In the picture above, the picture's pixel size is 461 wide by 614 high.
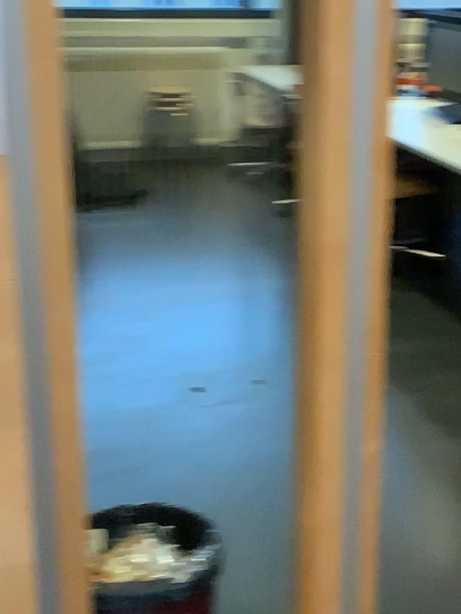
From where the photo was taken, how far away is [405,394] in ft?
12.8

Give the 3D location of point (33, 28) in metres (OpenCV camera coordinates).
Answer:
(-0.29, -0.41, 1.60)

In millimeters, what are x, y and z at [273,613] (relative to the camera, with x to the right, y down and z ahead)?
(99, 699, 2497)

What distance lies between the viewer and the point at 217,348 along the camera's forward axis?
4.31 meters

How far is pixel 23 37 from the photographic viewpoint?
1.60 m

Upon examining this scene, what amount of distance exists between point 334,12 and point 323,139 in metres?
0.21

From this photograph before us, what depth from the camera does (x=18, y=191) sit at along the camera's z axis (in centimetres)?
167

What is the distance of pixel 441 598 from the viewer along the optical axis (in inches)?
107

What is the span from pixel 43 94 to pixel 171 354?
2682 mm

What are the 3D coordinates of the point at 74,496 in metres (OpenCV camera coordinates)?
(-0.26, 0.32, 1.89)

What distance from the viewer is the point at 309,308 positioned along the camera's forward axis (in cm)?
191

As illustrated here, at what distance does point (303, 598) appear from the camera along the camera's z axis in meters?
2.07

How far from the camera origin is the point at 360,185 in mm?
1809

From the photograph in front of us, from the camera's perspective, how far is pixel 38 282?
172 centimetres
